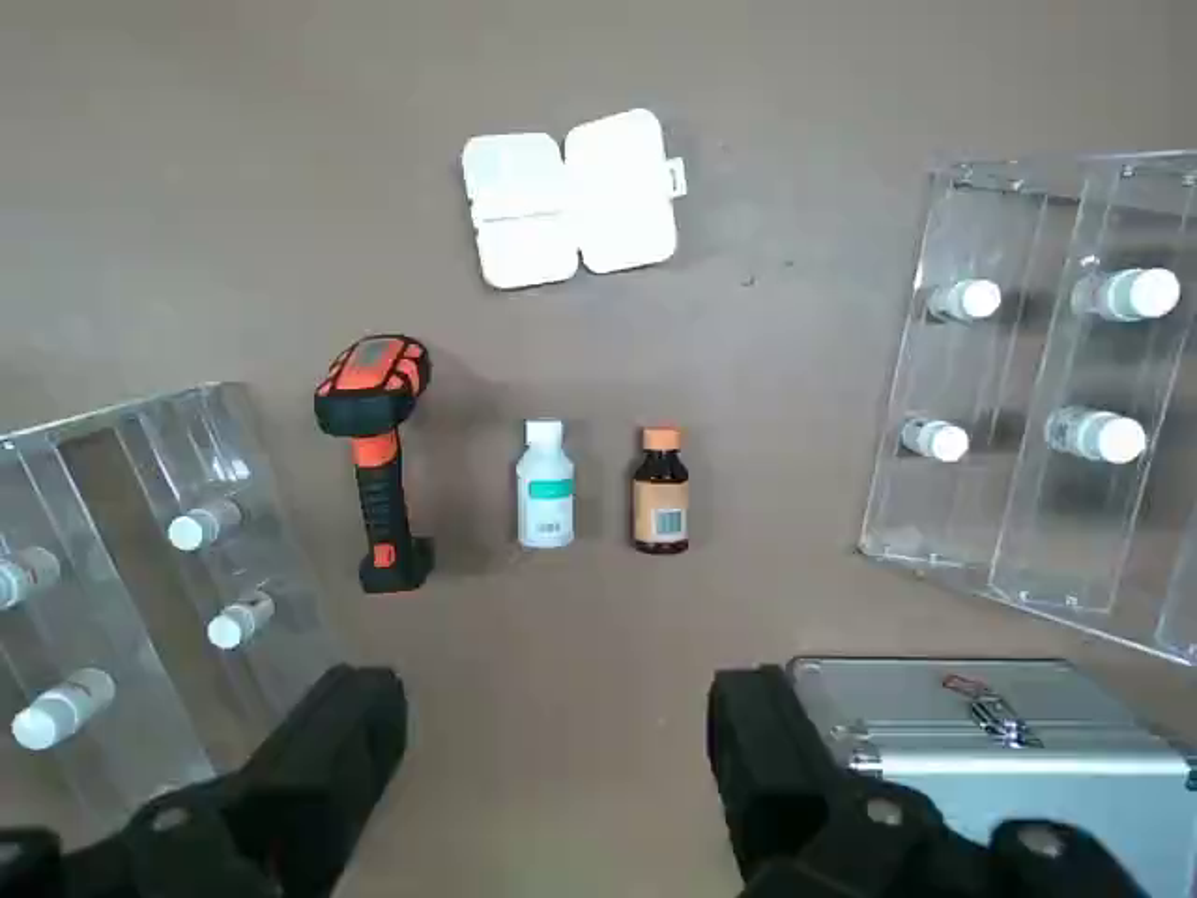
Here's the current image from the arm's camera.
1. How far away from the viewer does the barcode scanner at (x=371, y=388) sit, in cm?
50 cm
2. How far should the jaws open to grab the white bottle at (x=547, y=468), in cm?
4 cm
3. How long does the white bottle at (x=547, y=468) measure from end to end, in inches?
4 in
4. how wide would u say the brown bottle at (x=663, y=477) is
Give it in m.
0.04 m
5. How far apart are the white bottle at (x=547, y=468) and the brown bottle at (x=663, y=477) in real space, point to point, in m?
0.09 m
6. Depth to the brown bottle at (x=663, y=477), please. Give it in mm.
566 mm
